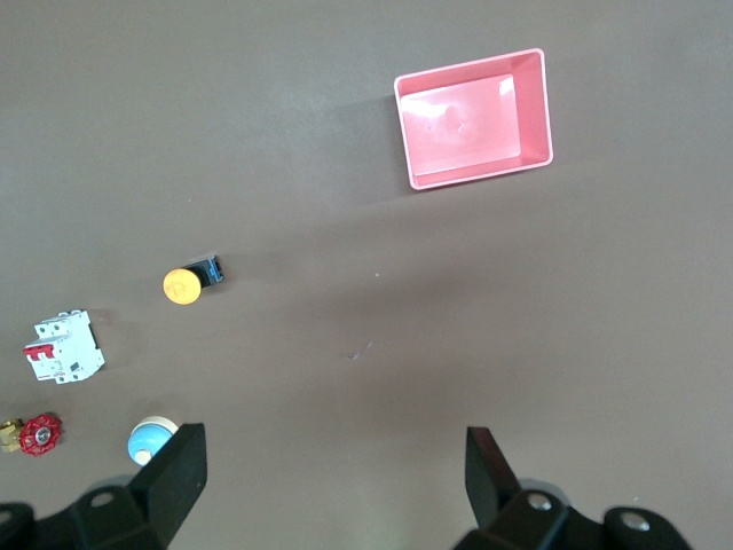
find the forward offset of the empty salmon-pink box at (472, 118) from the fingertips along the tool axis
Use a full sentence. The forward distance from the fingertips along the approach axis to the empty salmon-pink box at (472, 118) is 35.6 cm.
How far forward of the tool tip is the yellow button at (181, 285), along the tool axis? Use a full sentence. The gripper's remaining advance to be level with the yellow button at (181, 285) is 30.7 cm.
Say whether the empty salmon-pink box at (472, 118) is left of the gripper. no
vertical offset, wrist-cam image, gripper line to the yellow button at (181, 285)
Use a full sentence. Seen from the wrist camera, the yellow button at (181, 285) sits off the gripper axis vertically, at 1.5 cm up.
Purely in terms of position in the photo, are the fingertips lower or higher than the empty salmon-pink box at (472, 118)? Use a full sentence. In the photo, the fingertips appear lower than the empty salmon-pink box at (472, 118).
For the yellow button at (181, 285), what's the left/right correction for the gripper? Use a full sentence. The lateral move that lines the hand up with the yellow button at (181, 285) is 18.4 cm to the left.
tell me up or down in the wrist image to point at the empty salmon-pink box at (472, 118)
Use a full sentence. In the camera picture, the jaws need to travel toward the empty salmon-pink box at (472, 118) by going up.
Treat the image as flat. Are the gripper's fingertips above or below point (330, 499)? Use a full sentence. In the image, the gripper's fingertips are above point (330, 499).
